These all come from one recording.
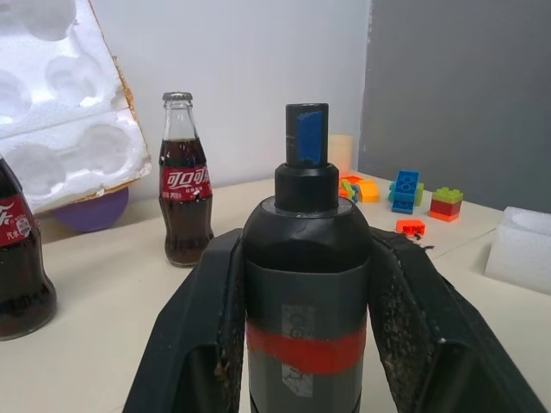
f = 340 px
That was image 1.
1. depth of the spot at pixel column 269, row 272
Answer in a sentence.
That's 8.0 cm.
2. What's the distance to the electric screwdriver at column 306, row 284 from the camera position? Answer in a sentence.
It's 7.8 cm away.
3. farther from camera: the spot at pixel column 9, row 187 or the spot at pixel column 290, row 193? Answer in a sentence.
The spot at pixel column 9, row 187, it's more distant.
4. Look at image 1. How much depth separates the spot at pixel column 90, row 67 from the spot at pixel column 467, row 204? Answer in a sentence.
That's about 16.9 cm.
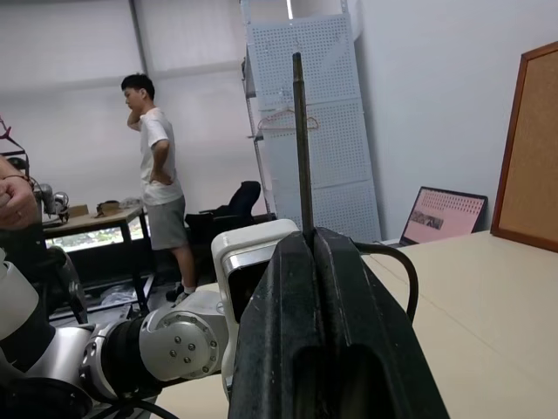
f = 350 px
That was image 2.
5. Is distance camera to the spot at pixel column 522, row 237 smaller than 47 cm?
no
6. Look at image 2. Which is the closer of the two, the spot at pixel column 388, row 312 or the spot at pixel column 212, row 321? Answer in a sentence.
I'd say the spot at pixel column 388, row 312.
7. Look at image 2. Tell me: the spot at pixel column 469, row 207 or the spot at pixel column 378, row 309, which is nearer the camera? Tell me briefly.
the spot at pixel column 378, row 309
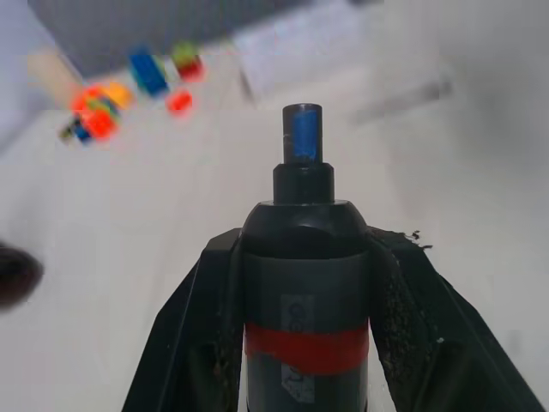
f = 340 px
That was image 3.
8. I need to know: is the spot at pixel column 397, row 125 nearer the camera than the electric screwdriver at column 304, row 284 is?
no
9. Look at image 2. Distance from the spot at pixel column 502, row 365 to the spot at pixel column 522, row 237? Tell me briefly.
roughly 44.6 cm
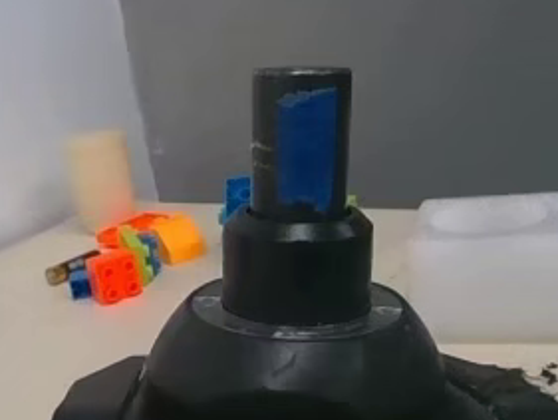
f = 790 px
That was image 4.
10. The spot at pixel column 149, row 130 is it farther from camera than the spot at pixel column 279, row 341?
yes
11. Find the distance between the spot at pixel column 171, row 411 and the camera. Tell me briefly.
7.9 cm, roughly.
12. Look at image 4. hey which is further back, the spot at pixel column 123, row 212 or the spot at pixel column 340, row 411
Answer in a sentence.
My answer is the spot at pixel column 123, row 212.
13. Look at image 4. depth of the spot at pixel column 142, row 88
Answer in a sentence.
The camera is 96.1 cm from the spot at pixel column 142, row 88.
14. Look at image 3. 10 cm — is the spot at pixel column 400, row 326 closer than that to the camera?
yes
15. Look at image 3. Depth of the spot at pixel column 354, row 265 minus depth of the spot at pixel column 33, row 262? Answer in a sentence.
My estimate is -23.8 cm.
